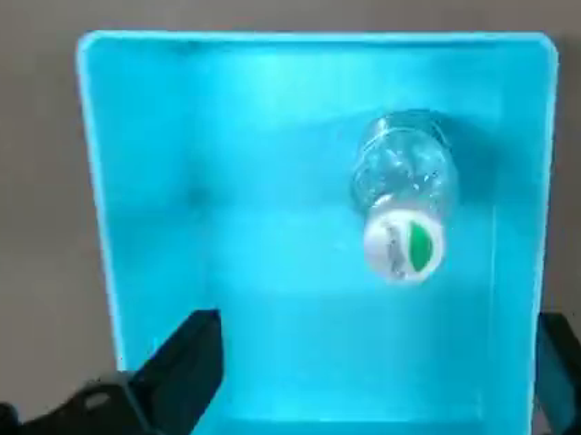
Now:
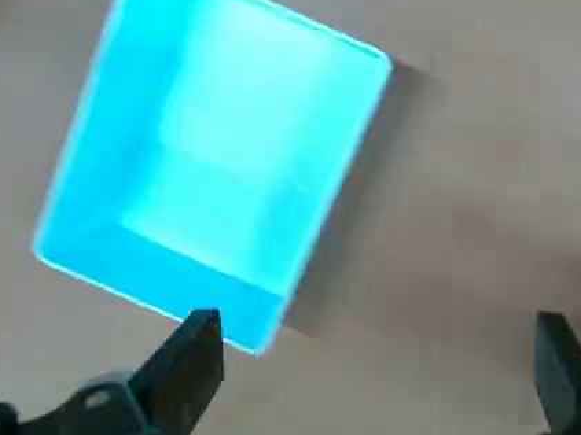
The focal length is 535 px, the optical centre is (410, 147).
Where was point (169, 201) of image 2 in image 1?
[279, 361]
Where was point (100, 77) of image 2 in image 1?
[112, 261]
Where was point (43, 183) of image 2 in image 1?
hidden
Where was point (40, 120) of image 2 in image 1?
[66, 328]
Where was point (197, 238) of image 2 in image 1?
[336, 393]
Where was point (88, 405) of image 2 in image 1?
on the gripper
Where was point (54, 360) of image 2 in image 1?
out of view
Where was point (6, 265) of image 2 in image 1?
out of view
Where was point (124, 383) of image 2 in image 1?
on the gripper
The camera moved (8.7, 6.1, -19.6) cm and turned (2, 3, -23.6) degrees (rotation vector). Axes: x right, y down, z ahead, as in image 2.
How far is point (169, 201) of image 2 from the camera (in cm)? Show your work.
Same point in image 1: (279, 361)
Lens distortion: small
With the camera's turn undone = (279, 361) rotated by (-2, -3, 23.6) degrees = (166, 308)
Disparity in y = 308 - 201 = 107 px
Pixels from centre = 308 - 147 = 161 px
Depth = (focal length * move down - pixels from centre * move ahead) / disparity = (535 * 6.1 - 161 * (-19.6)) / 107 = (3263.5 - (-3155.6)) / 107 = 6419.1 / 107 = 60.0 cm
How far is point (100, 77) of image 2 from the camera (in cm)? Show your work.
Same point in image 1: (112, 261)
Lens distortion: small
With the camera's turn undone = (112, 261) rotated by (-2, -3, 23.6) degrees = (48, 144)
Disparity in y = 144 - 77 = 67 px
Pixels from centre = 144 - 147 = -3 px
Depth = (focal length * move down - pixels from centre * move ahead) / disparity = (535 * 6.1 - (-3) * (-19.6)) / 67 = (3263.5 - 58.8) / 67 = 3204.7 / 67 = 47.8 cm
